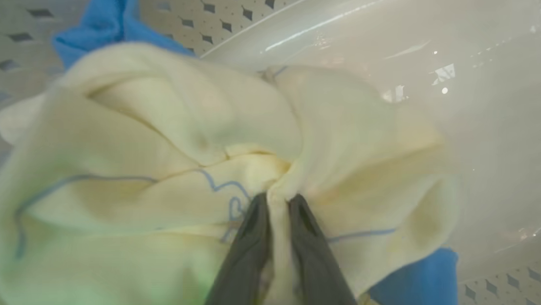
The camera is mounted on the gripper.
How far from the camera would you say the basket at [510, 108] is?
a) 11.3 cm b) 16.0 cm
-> a) 11.3 cm
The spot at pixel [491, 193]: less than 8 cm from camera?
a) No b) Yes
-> a) No
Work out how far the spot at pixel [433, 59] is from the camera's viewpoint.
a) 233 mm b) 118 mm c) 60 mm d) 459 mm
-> b) 118 mm
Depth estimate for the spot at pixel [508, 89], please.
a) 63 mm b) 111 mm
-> b) 111 mm
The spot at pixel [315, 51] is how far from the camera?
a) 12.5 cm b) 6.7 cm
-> a) 12.5 cm
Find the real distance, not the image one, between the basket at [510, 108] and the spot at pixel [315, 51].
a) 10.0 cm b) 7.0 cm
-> a) 10.0 cm
